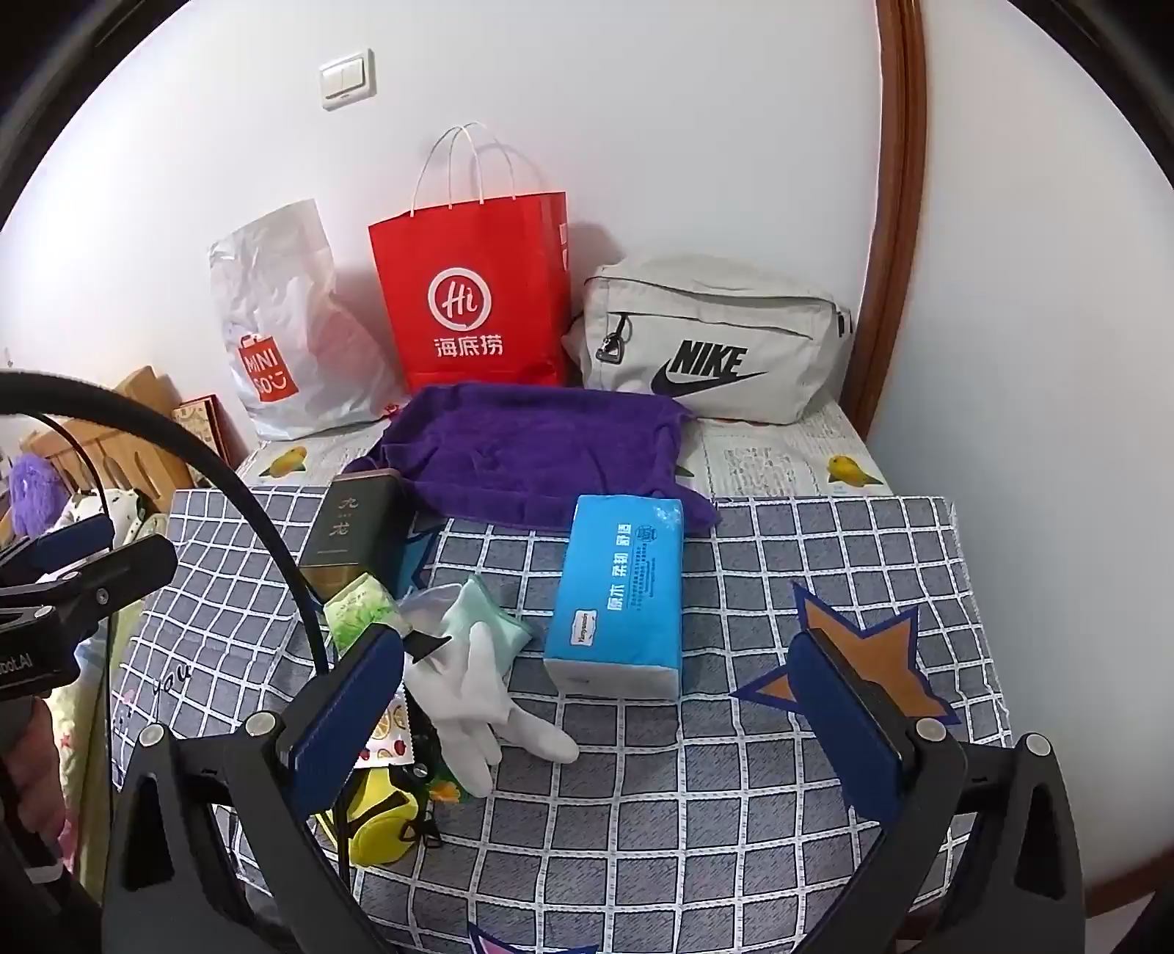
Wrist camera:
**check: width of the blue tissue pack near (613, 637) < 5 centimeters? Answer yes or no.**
No.

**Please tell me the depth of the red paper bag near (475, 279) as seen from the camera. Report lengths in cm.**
48.0 centimeters.

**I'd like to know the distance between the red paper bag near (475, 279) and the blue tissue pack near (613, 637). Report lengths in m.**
0.432 meters.

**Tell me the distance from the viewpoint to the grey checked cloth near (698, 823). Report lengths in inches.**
8.9 inches.

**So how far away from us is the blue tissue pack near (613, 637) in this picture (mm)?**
281 millimeters.

